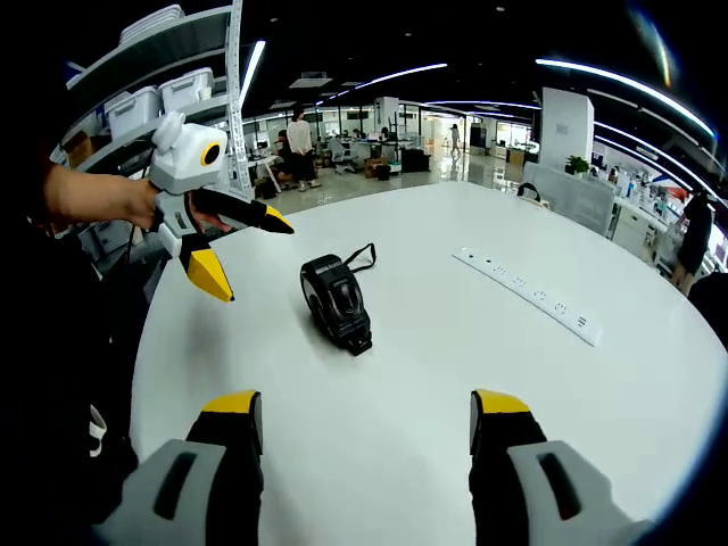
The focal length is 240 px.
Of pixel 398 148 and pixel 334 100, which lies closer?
pixel 398 148

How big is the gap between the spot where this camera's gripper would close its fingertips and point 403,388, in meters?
0.104

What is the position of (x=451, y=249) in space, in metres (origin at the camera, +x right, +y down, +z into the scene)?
(0.157, -0.060, 0.437)

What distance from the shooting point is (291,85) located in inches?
152.55

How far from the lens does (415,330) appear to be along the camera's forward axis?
0.278 metres

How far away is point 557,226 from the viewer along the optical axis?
551 mm

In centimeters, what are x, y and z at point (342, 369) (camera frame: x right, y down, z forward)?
(-2.6, 9.2, 23.8)

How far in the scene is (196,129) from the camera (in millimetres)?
152

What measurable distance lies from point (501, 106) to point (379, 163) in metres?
3.755

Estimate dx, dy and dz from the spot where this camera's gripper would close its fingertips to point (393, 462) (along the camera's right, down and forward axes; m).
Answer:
(0.016, 0.086, 0.030)

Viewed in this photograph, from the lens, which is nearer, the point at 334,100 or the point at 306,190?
the point at 306,190

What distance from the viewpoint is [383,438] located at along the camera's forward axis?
0.174 meters

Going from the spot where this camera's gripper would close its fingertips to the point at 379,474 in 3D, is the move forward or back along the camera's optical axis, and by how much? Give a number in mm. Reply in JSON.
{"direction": "forward", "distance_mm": 21}

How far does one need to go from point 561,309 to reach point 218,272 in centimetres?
42.7

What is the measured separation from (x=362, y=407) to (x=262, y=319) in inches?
7.34

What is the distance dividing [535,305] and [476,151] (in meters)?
6.425

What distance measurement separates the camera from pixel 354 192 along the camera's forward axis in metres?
3.484

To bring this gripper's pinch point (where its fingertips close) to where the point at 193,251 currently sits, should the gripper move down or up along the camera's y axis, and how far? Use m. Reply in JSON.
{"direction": "up", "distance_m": 0.085}

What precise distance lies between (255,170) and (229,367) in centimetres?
467.4

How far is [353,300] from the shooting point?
0.790 feet

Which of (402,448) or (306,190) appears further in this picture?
(306,190)

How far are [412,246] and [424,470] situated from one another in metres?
0.378

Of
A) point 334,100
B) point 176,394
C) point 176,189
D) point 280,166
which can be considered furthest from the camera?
point 334,100

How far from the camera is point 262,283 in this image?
1.237ft

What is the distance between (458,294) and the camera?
327 millimetres

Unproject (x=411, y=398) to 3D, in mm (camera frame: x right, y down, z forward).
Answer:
(40, 111, 206)

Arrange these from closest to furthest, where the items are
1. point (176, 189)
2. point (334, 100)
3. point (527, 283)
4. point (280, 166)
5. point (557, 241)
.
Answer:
point (176, 189) → point (527, 283) → point (557, 241) → point (280, 166) → point (334, 100)
